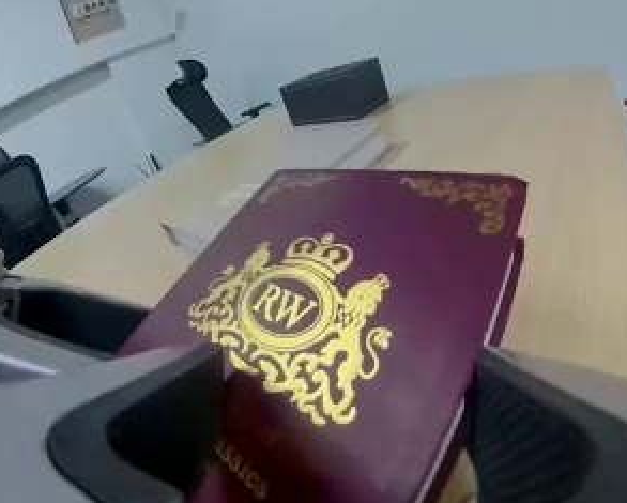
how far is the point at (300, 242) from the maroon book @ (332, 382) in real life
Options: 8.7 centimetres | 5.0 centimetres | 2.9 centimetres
5.0 centimetres
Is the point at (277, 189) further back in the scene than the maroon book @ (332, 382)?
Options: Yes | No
Yes
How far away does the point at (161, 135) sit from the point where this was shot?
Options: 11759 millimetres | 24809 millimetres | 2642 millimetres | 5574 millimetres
2642 millimetres
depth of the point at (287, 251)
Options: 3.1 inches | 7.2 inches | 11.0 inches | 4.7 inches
4.7 inches
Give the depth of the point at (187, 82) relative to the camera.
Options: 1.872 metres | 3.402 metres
1.872 metres
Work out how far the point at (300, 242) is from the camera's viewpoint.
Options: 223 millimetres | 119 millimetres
119 millimetres
